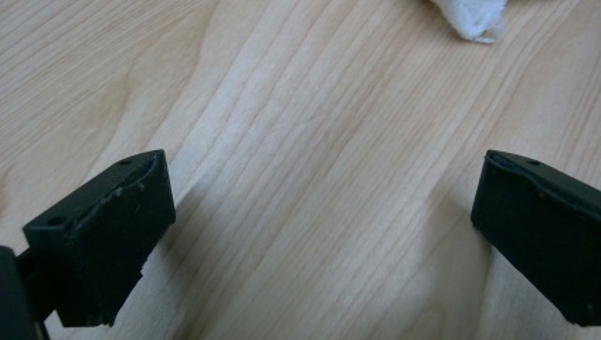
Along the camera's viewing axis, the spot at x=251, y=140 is 10.4 centimeters out.
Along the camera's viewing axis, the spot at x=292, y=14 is 12.7 centimeters out.
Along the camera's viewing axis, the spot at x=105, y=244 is 5.8 centimeters out.
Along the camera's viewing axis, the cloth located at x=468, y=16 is 12.2 centimeters out.
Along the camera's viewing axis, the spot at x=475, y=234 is 9.2 centimeters out.
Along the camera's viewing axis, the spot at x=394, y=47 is 12.0 centimeters out.
